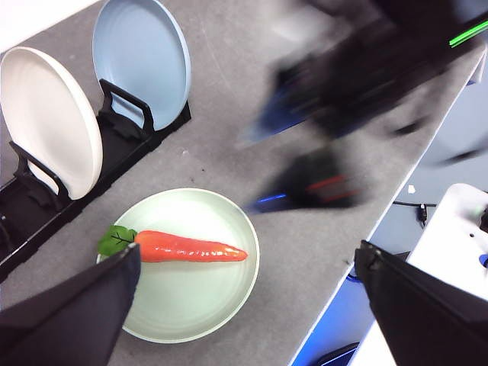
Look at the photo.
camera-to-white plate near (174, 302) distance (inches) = 16.5
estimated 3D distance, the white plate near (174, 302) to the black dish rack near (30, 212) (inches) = 9.9
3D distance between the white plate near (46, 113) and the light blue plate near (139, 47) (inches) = 6.7
